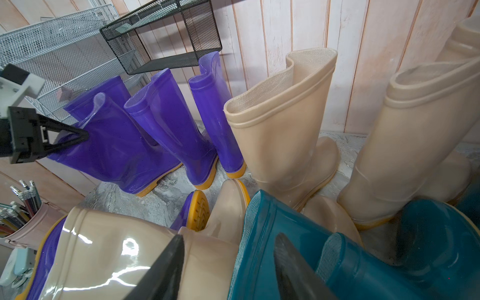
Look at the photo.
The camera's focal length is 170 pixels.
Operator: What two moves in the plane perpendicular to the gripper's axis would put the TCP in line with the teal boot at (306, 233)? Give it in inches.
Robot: Right 3.1 inches, down 2.5 inches.
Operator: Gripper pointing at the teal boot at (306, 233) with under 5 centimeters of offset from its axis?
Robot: No.
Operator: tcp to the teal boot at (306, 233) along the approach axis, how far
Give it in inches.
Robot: About 2.2 inches.
